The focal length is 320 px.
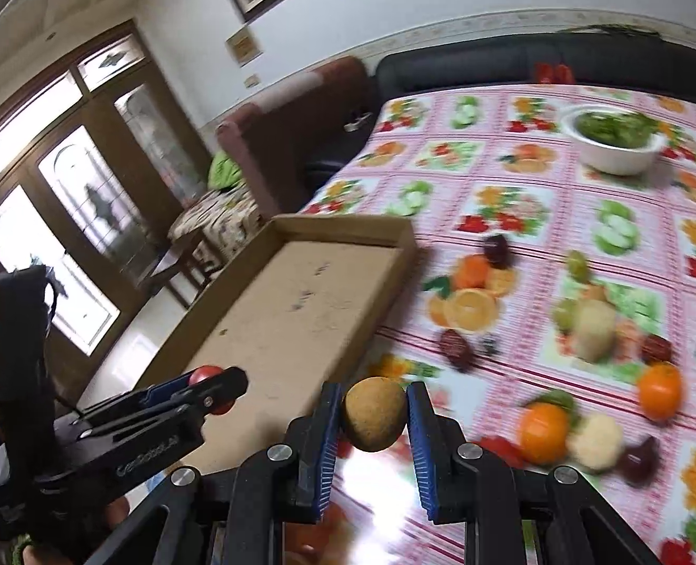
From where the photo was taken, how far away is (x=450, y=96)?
19.74 inches

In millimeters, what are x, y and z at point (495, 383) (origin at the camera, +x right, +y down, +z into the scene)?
(98, 67, 193)

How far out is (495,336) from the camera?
0.717 feet

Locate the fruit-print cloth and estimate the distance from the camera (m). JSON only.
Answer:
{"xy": [520, 198], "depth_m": 0.314}

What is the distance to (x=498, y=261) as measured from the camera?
0.260 m

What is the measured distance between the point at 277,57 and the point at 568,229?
7.852 feet

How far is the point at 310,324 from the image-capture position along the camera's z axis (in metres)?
0.294

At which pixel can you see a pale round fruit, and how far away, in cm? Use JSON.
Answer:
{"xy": [597, 440], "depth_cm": 11.6}

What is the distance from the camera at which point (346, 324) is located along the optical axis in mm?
279

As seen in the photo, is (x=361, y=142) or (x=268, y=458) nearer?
(x=268, y=458)

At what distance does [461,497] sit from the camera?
58mm

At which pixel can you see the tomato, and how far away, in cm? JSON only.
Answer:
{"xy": [204, 374], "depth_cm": 19.0}

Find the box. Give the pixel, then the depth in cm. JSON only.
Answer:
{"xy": [299, 308], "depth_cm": 31.7}

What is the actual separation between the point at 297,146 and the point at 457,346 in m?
1.436

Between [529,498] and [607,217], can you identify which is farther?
[607,217]

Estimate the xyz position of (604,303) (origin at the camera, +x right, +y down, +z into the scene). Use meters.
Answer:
(0.168, 0.010, 0.164)

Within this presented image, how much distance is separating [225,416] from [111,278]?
299.1cm

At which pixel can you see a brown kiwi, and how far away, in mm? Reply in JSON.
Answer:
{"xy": [374, 413], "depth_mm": 106}

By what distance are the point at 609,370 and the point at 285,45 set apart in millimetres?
2453

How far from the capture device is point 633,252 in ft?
0.675

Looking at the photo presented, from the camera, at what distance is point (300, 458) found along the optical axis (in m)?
0.073

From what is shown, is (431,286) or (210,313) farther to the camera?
(210,313)

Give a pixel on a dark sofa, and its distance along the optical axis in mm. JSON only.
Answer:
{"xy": [477, 61], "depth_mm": 1135}
